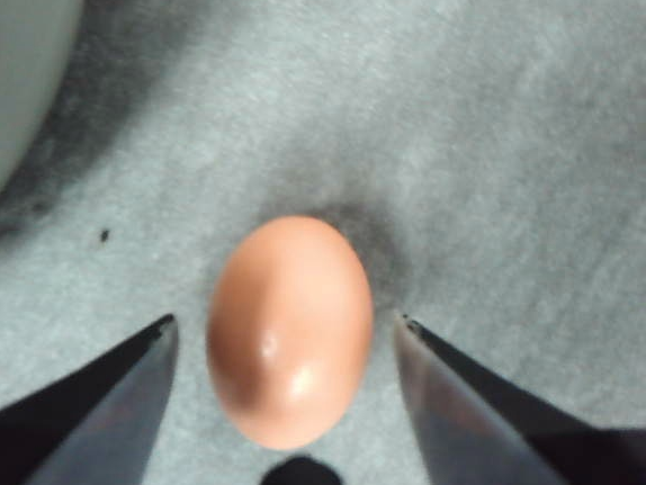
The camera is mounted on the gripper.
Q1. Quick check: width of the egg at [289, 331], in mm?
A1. I'd estimate 42 mm.

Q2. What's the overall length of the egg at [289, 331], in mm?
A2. 59 mm.

